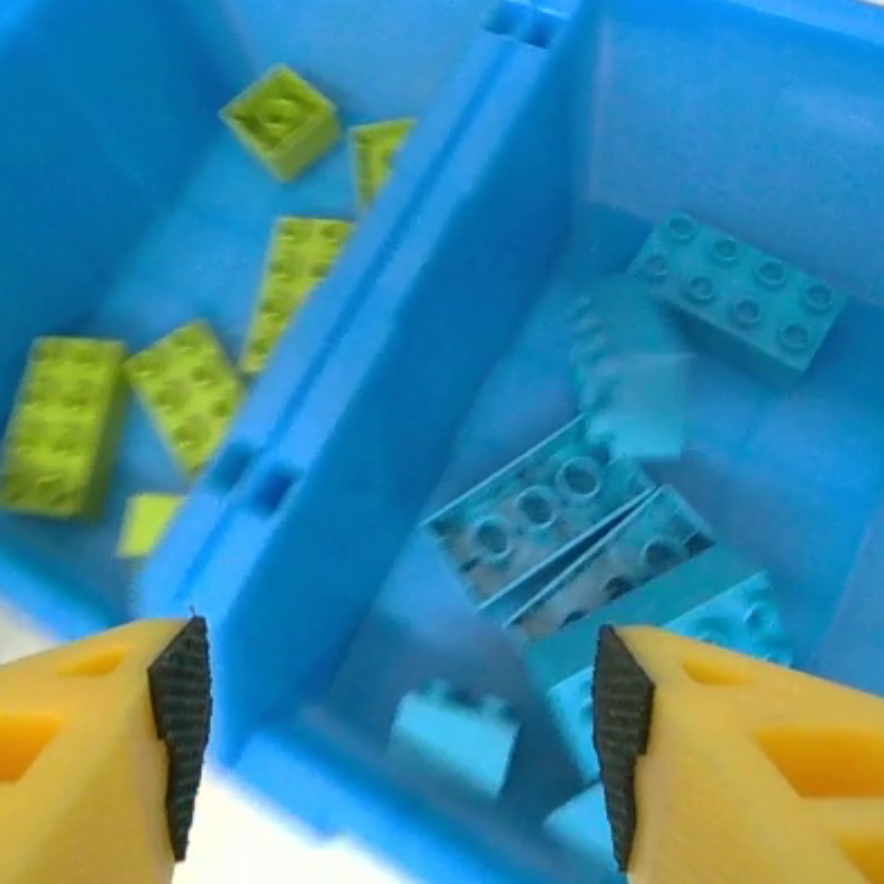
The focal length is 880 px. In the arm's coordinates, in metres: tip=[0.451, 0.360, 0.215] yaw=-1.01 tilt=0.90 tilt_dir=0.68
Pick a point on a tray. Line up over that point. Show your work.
Tray: at (450, 193)
Where the gripper would land: (485, 712)
Error right in the image ≈ 0.001 m
Error up in the image ≈ 0.113 m
Image right, in the arm's axes = (cos(yaw), sin(yaw)) = (cos(-1.01), sin(-1.01)) = (0.532, -0.847)
Image up, in the arm's axes = (-sin(yaw), cos(yaw)) = (0.847, 0.532)
Move = error right × image right + error up × image up = 0.001 × (0.532, -0.847) + 0.113 × (0.847, 0.532) = (0.096, 0.059) m
Goal = tip + move = (0.451, 0.360) + (0.096, 0.059) = (0.547, 0.419) m
Distance to move = √(0.096² + 0.059²) = 0.113 m
Lined up before the move (within 0.02 m)? 0.113 ≥ 0.02, so no
